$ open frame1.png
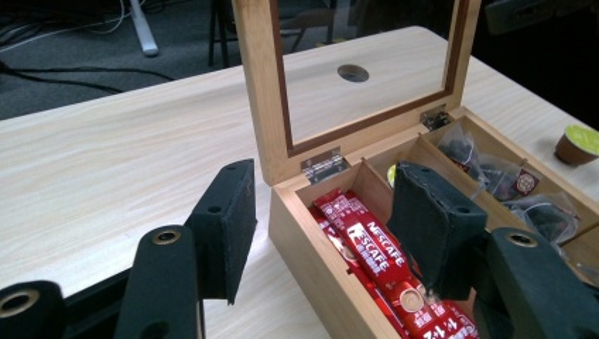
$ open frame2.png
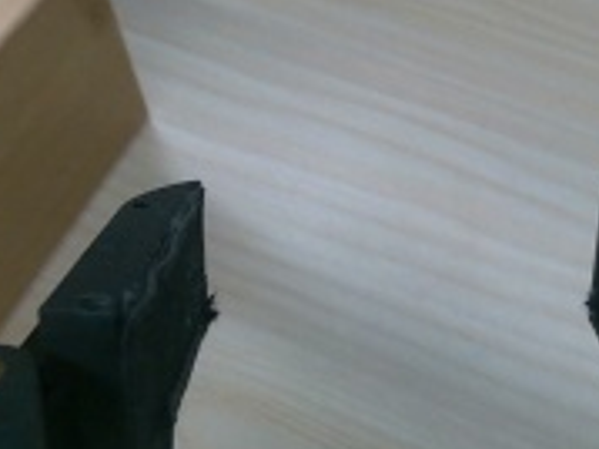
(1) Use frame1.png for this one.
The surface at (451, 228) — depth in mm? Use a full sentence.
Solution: The picture puts the surface at (451, 228) at a depth of 73 millimeters.
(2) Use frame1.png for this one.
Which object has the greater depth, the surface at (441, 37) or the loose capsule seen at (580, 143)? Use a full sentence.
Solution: Of the surface at (441, 37) and the loose capsule seen at (580, 143), the camera is farther from the loose capsule seen at (580, 143).
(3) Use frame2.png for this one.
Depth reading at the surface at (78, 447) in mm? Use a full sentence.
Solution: Measured from the camera, the surface at (78, 447) is 73 millimeters away.
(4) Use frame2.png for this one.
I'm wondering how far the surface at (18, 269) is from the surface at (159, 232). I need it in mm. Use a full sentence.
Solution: The surface at (159, 232) and the surface at (18, 269) sit about 135 millimeters from each other.
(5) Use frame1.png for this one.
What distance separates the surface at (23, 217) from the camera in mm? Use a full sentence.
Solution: Seen from the camera, the surface at (23, 217) lies at a depth of 264 millimeters.
